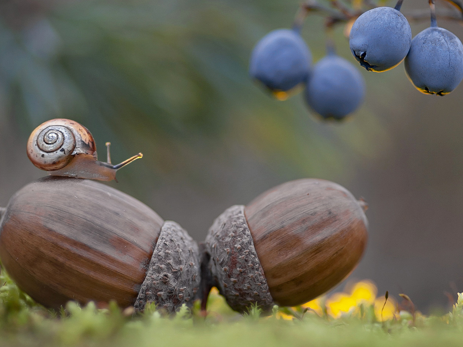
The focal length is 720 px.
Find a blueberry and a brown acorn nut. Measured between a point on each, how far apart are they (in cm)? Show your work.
Blueberry: at (436, 61), depth ~ 9.8 cm
Brown acorn nut: at (91, 234), depth ~ 10.3 cm
Offset in the image plane ~ 5.4 cm
Depth offset = 10.3 - 9.8 = 0.5 cm
Total distance = sqrt(offset in the image plane**2 + depth offset**2) = sqrt(5.4**2 + 0.5**2) = 5.4 cm
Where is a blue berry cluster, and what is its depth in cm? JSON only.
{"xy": [369, 51], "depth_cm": 9.7}
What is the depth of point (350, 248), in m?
0.109
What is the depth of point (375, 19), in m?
0.097
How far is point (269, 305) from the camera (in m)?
0.111
